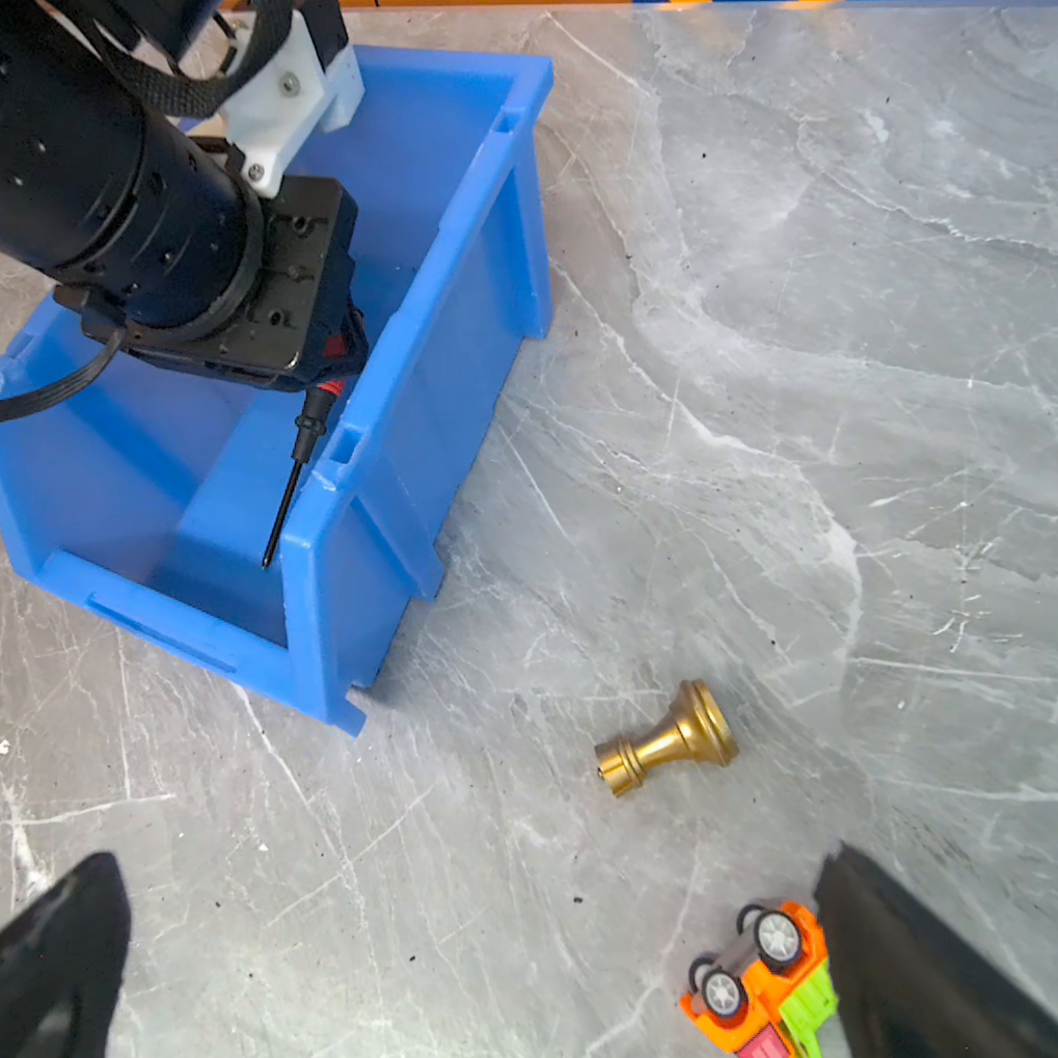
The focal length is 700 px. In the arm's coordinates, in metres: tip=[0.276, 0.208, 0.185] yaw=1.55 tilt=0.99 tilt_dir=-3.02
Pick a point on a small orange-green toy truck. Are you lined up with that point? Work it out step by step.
Small orange-green toy truck: pixel (761, 998)
Spot straight below the gripper: (573, 894)
Offset right in the image ≈ 0.055 m
Offset up in the image ≈ -0.025 m
Image right, in the arm's axes = (cos(yaw), sin(yaw)) = (cos(1.55), sin(1.55)) = (0.021, 1.000)
Image up, in the arm's axes = (-sin(yaw), cos(yaw)) = (-1.000, 0.021)
Move = offset right * image right + offset up * image up = 0.055 * (0.021, 1.000) + (-0.025) * (-1.000, 0.021) = (0.026, 0.054) m
Target = tip + move = (0.276, 0.208) + (0.026, 0.054) = (0.302, 0.262) m
Length of the move = sqrt(0.026^2 + 0.054^2) = 0.060 m
Lined up (within 0.02 m)? 0.060 >= 0.02, so no
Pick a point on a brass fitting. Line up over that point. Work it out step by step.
Brass fitting: pixel (693, 734)
Spot straight below the gripper: (573, 894)
Offset right in the image ≈ 0.046 m
Offset up in the image ≈ 0.045 m
Image right, in the arm's axes = (cos(yaw), sin(yaw)) = (cos(1.55), sin(1.55)) = (0.021, 1.000)
Image up, in the arm's axes = (-sin(yaw), cos(yaw)) = (-1.000, 0.021)
Move = offset right * image right + offset up * image up = 0.046 * (0.021, 1.000) + 0.045 * (-1.000, 0.021) = (-0.044, 0.047) m
Target = tip + move = (0.276, 0.208) + (-0.044, 0.047) = (0.232, 0.255) m
Length of the move = sqrt((-0.044)^2 + 0.047^2) = 0.064 m
Lined up before the move (within 0.02 m)? 0.064 >= 0.02, so no
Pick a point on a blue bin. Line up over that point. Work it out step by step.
Blue bin: pixel (132, 484)
Spot straight below the gripper: (573, 894)
Offset right in the image ≈ -0.183 m
Offset up in the image ≈ 0.155 m
Image right, in the arm's axes = (cos(yaw), sin(yaw)) = (cos(1.55), sin(1.55)) = (0.021, 1.000)
Image up, in the arm's axes = (-sin(yaw), cos(yaw)) = (-1.000, 0.021)
Move = offset right * image right + offset up * image up = -0.183 * (0.021, 1.000) + 0.155 * (-1.000, 0.021) = (-0.159, -0.180) m
Target = tip + move = (0.276, 0.208) + (-0.159, -0.180) = (0.117, 0.028) m
Length of the move = sqrt((-0.159)^2 + (-0.180)^2) = 0.240 m
Lined up before the move (within 0.02 m)? 0.240 >= 0.02, so no
